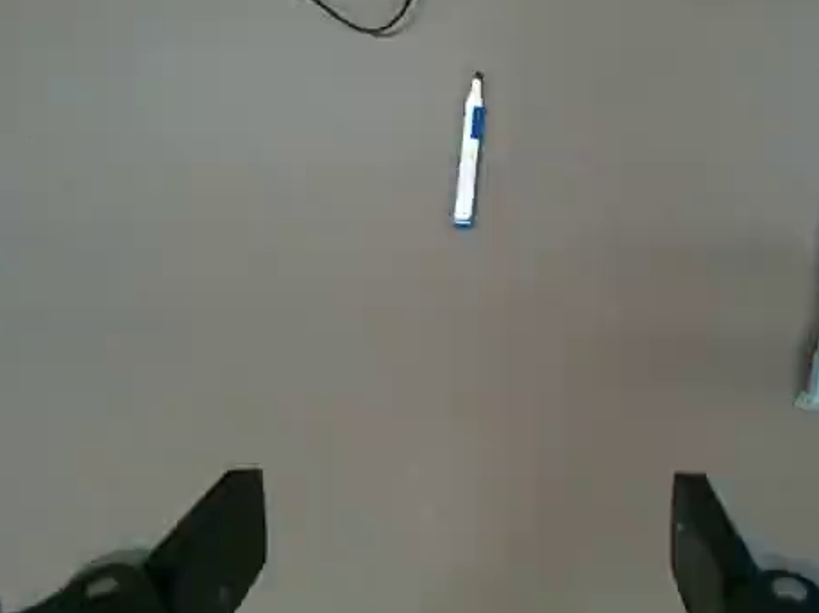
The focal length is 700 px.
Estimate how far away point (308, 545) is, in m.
0.676
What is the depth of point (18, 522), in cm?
68.8
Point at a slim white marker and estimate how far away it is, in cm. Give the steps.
Pixel: (476, 113)
Edge pixels: (462, 226), (478, 73)
Size in the image = √((478 − 462)² + (226 − 73)²) = 154 px
Physical size ≈ 13.5 cm
Depth = focal length × physical size / size in the image = 700 × 13.5 / 154 = 61.4 cm
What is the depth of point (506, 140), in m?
0.615
